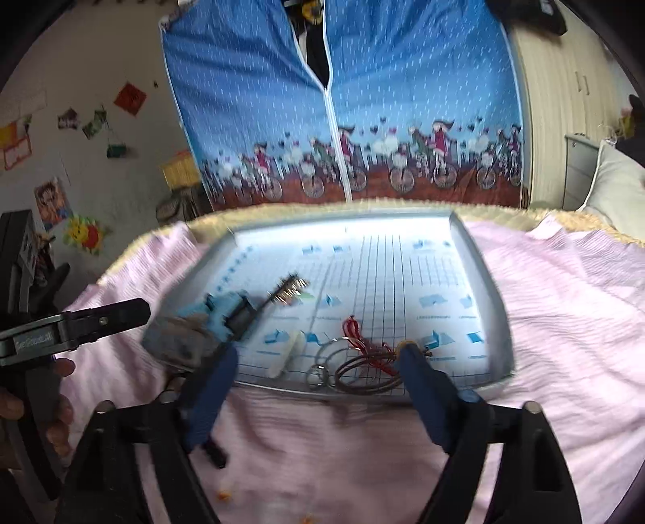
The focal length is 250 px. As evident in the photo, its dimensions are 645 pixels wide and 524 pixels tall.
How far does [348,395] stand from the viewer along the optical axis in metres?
0.143

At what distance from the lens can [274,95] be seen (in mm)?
771

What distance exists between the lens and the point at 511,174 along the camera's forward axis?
28.05 inches

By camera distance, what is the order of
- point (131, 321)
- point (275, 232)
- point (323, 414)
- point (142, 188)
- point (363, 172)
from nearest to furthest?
point (131, 321)
point (323, 414)
point (275, 232)
point (363, 172)
point (142, 188)

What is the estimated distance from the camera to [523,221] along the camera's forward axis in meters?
0.287

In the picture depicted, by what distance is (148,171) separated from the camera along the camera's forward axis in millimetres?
1777

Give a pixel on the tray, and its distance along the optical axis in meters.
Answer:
(496, 323), 0.160 meters

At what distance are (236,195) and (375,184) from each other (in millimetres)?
662

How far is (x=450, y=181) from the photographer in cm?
79.4

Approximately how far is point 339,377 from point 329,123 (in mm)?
900

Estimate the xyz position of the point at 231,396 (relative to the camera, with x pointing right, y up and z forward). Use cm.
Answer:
(-7.1, -9.4, 17.6)

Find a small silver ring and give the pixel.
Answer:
[319,373]

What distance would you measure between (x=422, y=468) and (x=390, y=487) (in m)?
0.022

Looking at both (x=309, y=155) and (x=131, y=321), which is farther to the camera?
(x=309, y=155)

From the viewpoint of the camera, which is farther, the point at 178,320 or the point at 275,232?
the point at 275,232

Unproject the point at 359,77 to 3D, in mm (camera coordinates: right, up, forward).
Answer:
(148, 730, 656)

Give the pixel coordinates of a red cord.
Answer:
(355, 335)

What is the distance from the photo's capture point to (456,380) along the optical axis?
0.505 ft

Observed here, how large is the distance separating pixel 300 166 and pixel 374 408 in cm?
97.2

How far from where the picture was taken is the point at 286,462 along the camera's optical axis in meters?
0.133
